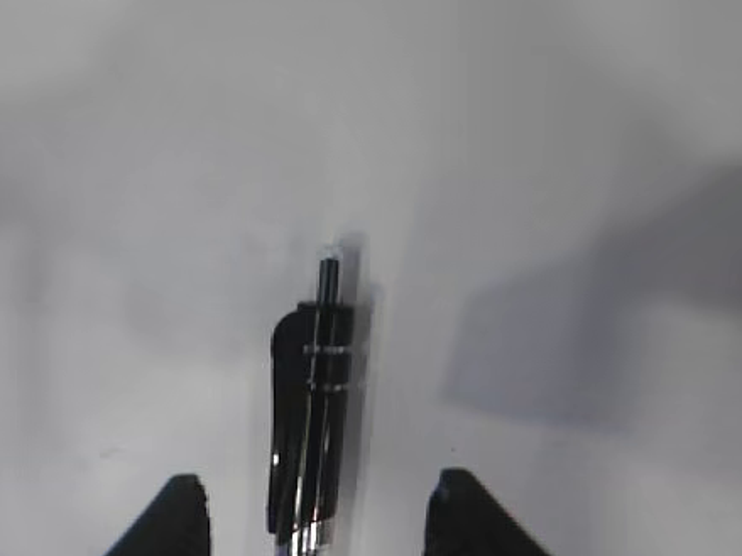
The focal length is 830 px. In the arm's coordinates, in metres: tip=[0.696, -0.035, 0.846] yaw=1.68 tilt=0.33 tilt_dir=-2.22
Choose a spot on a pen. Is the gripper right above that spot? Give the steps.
Pen: pixel (310, 342)
Spot straight below the gripper: (364, 399)
Offset right in the picture ≈ -0.010 m
Offset up in the picture ≈ 0.013 m
Picture right, in the arm's axes = (cos(yaw), sin(yaw)) = (cos(1.68), sin(1.68)) = (-0.109, 0.994)
Picture up, in the arm's axes = (-sin(yaw), cos(yaw)) = (-0.994, -0.109)
Move = offset right × picture right + offset up × picture up = -0.010 × (-0.109, 0.994) + 0.013 × (-0.994, -0.109) = (-0.012, -0.011) m
New position = tip + move = (0.696, -0.035) + (-0.012, -0.011) = (0.684, -0.046) m
Distance to move = √((-0.012)² + (-0.011)²) = 0.016 m
Lined up (within 0.02 m)? 0.016 < 0.02, so yes
